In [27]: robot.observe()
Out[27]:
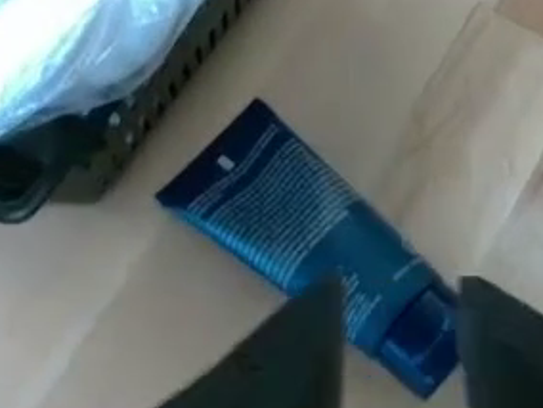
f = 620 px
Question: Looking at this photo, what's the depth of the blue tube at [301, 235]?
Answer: 17.9 cm

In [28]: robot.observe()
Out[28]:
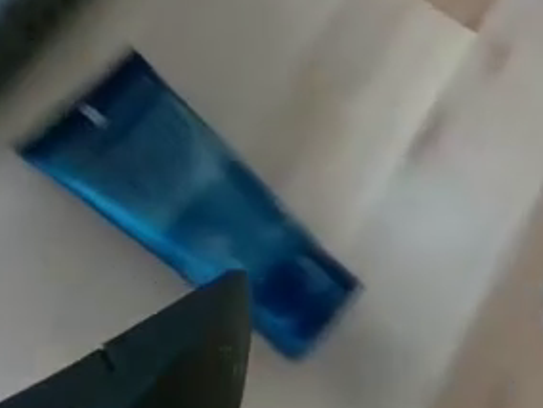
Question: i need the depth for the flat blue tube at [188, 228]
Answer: 17.2 cm

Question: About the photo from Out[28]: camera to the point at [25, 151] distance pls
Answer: 19.3 cm

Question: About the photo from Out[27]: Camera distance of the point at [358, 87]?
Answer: 20.7 cm

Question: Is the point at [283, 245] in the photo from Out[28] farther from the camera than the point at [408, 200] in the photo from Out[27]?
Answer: no

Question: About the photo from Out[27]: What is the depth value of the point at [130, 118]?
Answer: 17.7 cm

